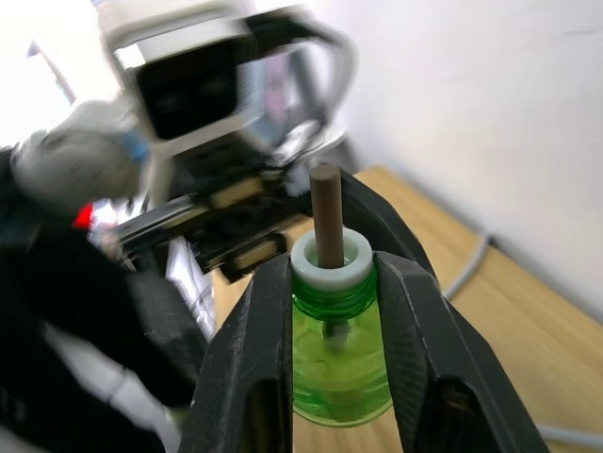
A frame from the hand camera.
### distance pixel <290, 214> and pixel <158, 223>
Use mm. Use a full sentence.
A straight line from pixel <290, 214> to pixel <158, 223> would be 53 millimeters long.

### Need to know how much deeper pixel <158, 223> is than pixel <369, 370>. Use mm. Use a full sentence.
Along the viewing axis, pixel <158, 223> lies beyond pixel <369, 370> by 37 millimeters.

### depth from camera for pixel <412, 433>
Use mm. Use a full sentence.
Relative to the camera, pixel <412, 433> sits at a depth of 66 millimeters.

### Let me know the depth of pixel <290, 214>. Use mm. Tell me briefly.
The range from the camera to pixel <290, 214> is 158 millimeters.

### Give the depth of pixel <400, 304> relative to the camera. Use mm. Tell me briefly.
The depth at pixel <400, 304> is 76 millimeters.

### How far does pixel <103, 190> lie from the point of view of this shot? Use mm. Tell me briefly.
The camera is separated from pixel <103, 190> by 229 millimeters.

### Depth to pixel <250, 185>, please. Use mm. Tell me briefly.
Looking through the camera, pixel <250, 185> is about 145 millimeters away.

